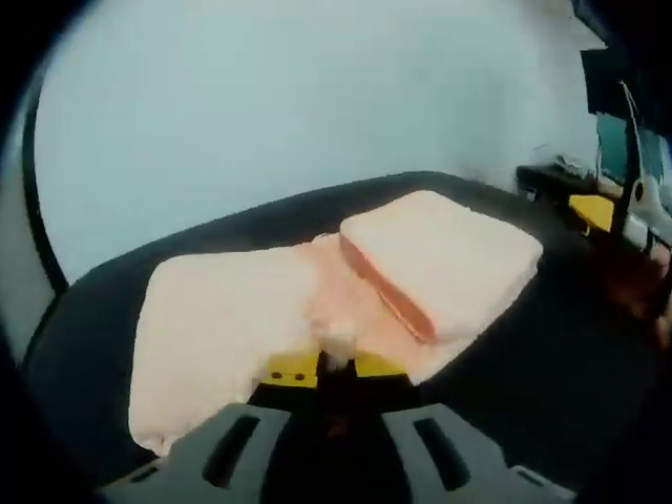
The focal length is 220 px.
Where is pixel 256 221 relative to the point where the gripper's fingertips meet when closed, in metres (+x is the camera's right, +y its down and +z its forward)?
(-0.152, -0.111, 0.260)

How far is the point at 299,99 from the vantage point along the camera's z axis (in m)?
0.409

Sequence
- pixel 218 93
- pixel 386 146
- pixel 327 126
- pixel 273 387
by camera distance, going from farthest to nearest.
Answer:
pixel 386 146 → pixel 327 126 → pixel 218 93 → pixel 273 387

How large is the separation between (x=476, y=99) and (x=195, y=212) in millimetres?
955

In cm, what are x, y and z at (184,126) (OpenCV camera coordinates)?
(-33.4, -27.1, 32.6)

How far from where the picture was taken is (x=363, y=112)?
0.480m

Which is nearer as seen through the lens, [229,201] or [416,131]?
[229,201]

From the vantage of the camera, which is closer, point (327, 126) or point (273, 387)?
point (273, 387)

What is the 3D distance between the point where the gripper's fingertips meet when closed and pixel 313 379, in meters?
0.041

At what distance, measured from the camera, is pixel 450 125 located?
1.909 ft

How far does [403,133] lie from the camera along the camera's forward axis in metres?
0.548

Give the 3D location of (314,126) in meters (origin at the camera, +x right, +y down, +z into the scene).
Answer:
(-0.062, -0.295, 0.453)

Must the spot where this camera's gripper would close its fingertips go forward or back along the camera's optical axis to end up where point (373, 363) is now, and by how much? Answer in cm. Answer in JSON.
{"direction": "back", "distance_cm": 3.0}

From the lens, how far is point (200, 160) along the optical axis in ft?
1.241

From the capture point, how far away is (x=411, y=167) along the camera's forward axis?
60.8cm

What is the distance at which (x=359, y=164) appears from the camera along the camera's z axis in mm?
544

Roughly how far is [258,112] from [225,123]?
0.253 ft

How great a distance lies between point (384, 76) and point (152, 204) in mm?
657

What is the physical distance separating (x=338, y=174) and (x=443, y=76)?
0.495 metres

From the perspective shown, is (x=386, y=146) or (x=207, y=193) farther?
(x=386, y=146)

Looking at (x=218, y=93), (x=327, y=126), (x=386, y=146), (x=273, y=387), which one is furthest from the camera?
(x=386, y=146)

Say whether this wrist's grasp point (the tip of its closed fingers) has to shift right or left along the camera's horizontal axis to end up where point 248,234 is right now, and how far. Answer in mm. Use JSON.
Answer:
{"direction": "left", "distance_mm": 145}

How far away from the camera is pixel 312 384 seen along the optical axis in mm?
81

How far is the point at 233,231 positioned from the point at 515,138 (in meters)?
1.233

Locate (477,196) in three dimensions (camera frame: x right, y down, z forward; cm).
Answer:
(28.7, -12.0, 39.5)

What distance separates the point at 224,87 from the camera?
0.325m

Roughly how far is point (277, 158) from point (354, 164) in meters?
0.196
